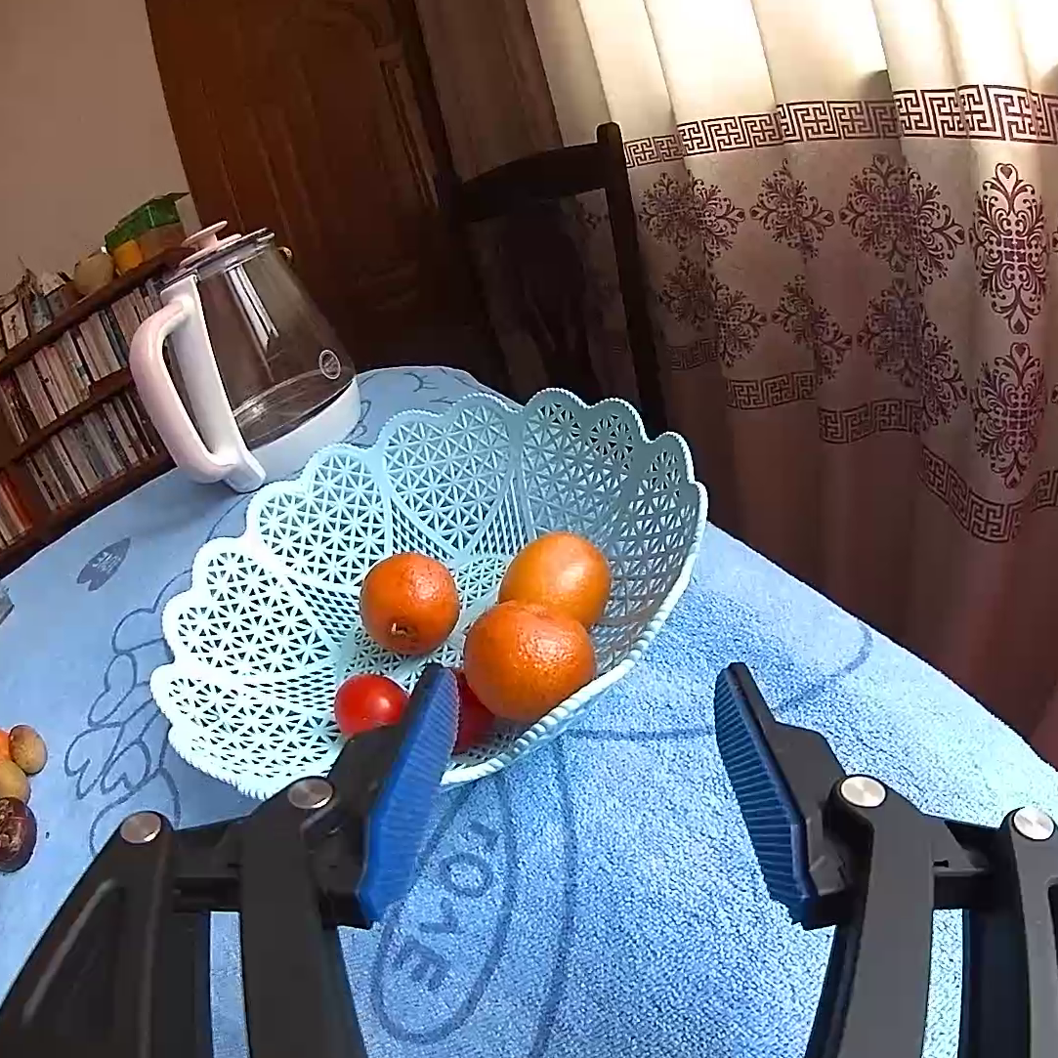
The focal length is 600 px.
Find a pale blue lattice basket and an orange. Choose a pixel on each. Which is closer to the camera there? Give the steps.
Pale blue lattice basket: at (264, 634), depth ≈ 23.5 cm
Orange: at (525, 655), depth ≈ 16.9 cm
Compare the depths: 16.9 < 23.5
Closer: orange
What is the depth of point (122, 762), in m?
0.208
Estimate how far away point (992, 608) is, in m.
0.572
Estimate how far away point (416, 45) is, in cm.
136.5
